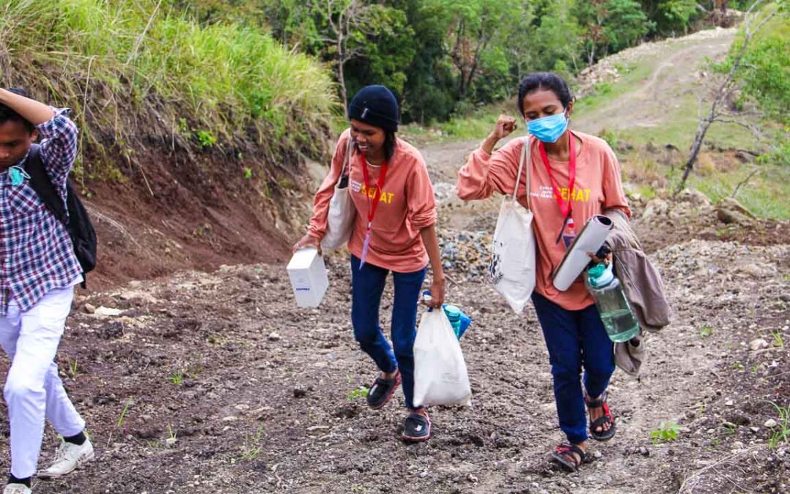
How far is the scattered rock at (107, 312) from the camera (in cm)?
705.9
